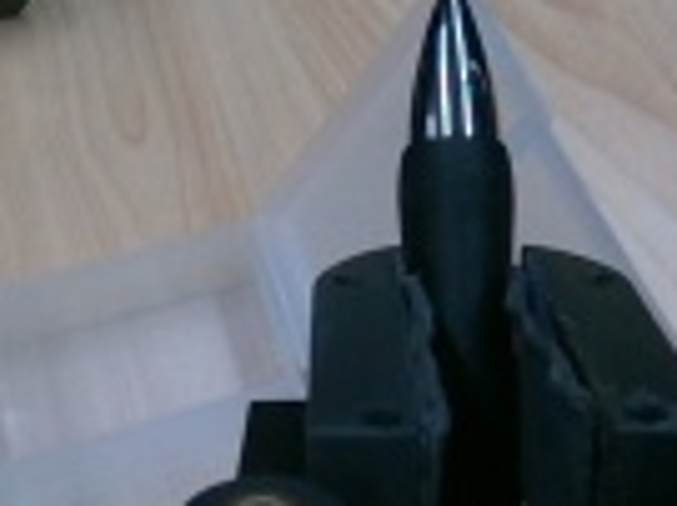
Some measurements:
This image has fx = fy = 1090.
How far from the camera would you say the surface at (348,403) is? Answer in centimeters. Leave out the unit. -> 7.5
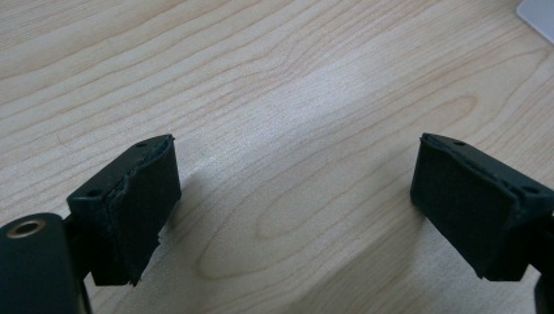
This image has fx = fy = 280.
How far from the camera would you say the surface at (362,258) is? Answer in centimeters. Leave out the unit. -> 9.1
